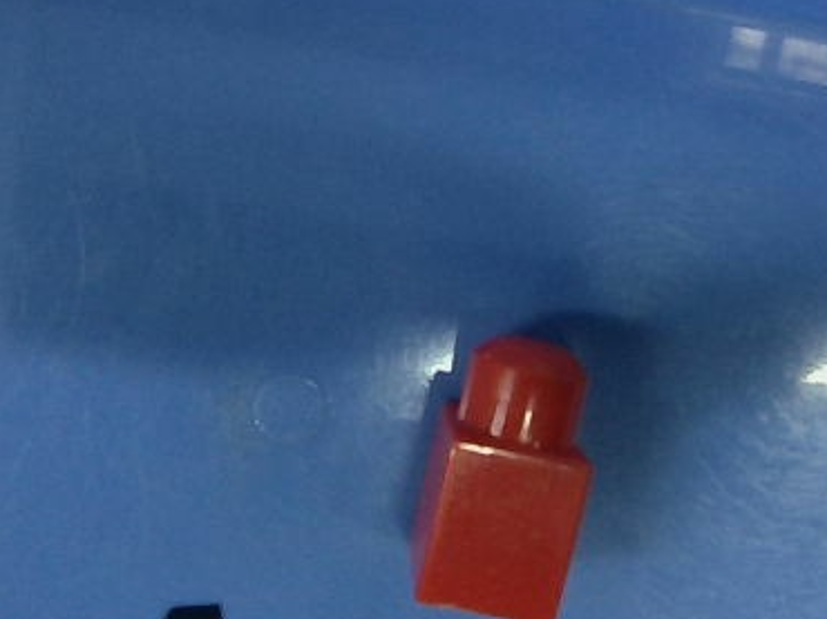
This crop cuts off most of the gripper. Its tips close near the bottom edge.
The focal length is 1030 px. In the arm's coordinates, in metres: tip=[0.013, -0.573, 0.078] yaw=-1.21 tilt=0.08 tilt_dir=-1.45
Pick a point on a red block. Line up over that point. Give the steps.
Red block: at (508, 477)
Going straight down, the gripper lands at: (505, 490)
Error right in the picture: about 0.001 m
Error up in the picture: about 0.003 m
Picture right, in the arm's axes = (cos(yaw), sin(yaw)) = (cos(-1.21), sin(-1.21)) = (0.353, -0.936)
Picture up, in the arm's axes = (-sin(yaw), cos(yaw)) = (0.936, 0.353)
Move = error right * picture right + error up * picture up = 0.001 * (0.353, -0.936) + 0.003 * (0.936, 0.353) = (0.003, 0.000) m
Target = tip + move = (0.013, -0.573) + (0.003, 0.000) = (0.016, -0.573) m
Distance to move = sqrt(0.003^2 + 0.000^2) = 0.003 m
Lined up before the move (within 0.02 m)? 0.003 < 0.02, so yes
